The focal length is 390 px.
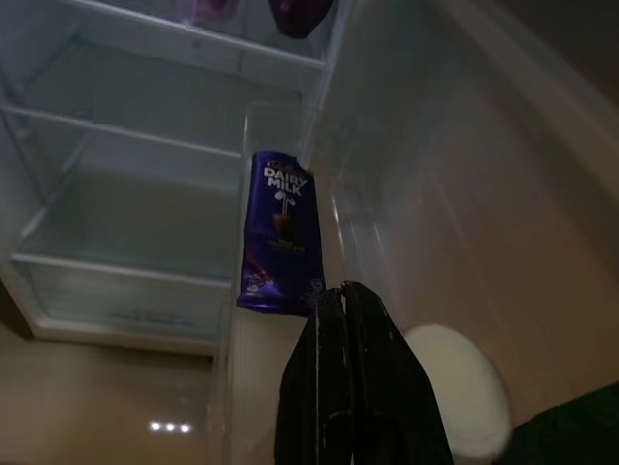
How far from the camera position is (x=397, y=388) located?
71 millimetres

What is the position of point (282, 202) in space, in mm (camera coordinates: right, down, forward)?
(-21, -16, 285)

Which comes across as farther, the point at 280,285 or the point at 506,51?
the point at 280,285

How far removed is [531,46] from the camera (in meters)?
0.154

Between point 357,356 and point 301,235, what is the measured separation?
0.649ft

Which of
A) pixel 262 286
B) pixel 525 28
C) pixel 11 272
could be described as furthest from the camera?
pixel 11 272

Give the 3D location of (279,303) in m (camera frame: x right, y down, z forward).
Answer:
(-0.019, 0.046, 0.227)

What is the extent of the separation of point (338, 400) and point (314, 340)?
0.015 meters

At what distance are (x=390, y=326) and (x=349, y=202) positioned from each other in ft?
0.793

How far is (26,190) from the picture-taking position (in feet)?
2.170

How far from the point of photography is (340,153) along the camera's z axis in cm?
33.8

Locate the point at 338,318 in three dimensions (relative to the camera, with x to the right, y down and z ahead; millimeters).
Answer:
(6, 21, 87)

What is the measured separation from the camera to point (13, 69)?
0.571m

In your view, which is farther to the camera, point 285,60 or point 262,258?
point 285,60

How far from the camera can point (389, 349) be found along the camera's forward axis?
79mm

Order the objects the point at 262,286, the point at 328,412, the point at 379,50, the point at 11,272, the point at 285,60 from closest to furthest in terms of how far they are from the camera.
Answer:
1. the point at 328,412
2. the point at 262,286
3. the point at 379,50
4. the point at 285,60
5. the point at 11,272

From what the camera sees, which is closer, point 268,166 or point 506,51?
point 506,51

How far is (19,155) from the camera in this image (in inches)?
24.57

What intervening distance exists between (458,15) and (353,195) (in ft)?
0.528

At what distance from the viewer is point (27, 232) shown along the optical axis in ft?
2.216

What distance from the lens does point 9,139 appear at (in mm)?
591

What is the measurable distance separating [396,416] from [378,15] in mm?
282

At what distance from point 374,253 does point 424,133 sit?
0.091 m
